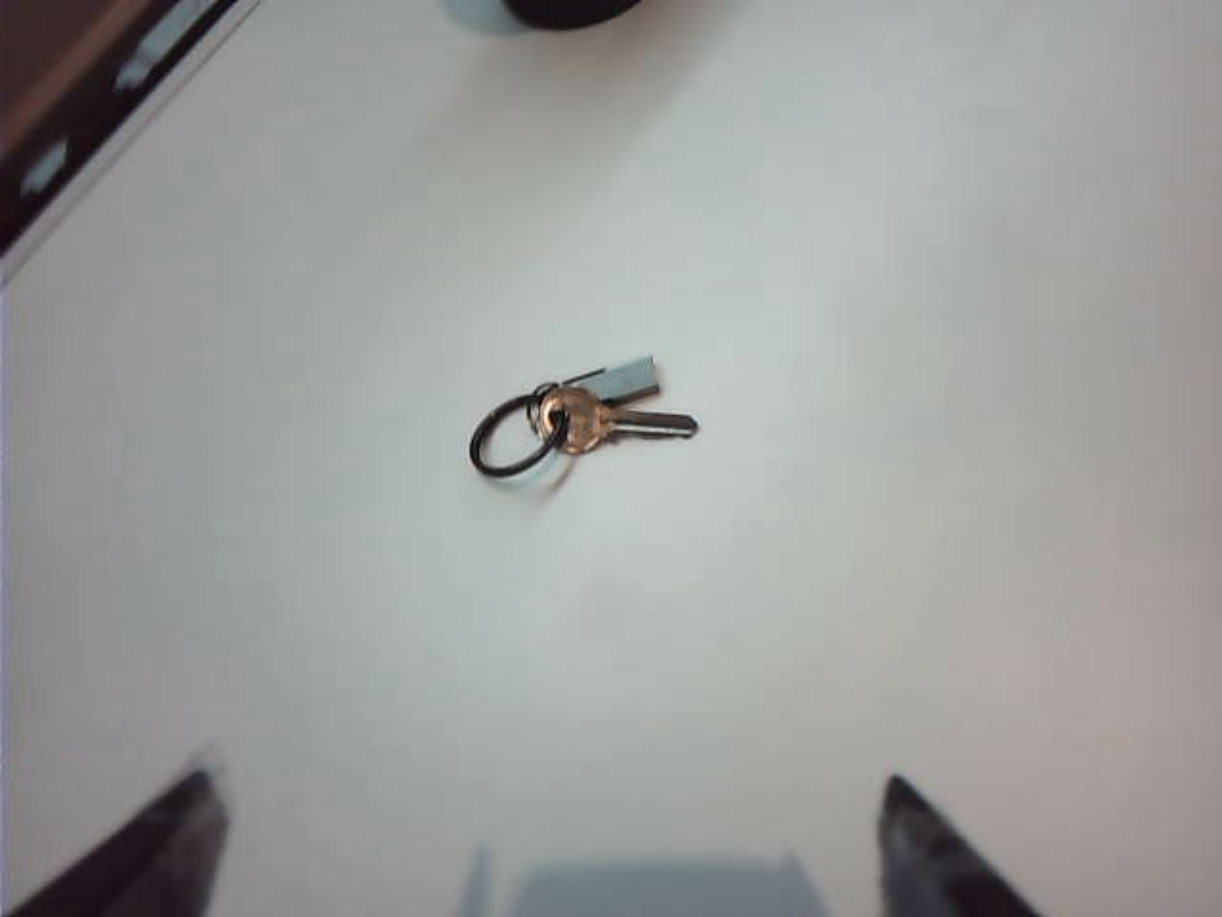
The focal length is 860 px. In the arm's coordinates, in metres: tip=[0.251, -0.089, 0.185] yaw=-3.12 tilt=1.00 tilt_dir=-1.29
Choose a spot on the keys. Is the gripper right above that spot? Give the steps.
Keys: pixel (575, 426)
Going straight down, the gripper lands at: (809, 850)
Offset right in the picture: about -0.067 m
Offset up in the picture: about 0.128 m
Picture right, in the arm's axes = (cos(yaw), sin(yaw)) = (cos(-3.12), sin(-3.12)) = (-1.000, -0.022)
Picture up, in the arm's axes = (-sin(yaw), cos(yaw)) = (0.022, -1.000)
Move = offset right * picture right + offset up * picture up = -0.067 * (-1.000, -0.022) + 0.128 * (0.022, -1.000) = (0.070, -0.127) m
Goal = tip + move = (0.251, -0.089) + (0.070, -0.127) = (0.321, -0.216) m
Length of the move = sqrt(0.070^2 + (-0.127)^2) = 0.145 m
Lined up (within 0.02 m)? 0.145 >= 0.02, so no
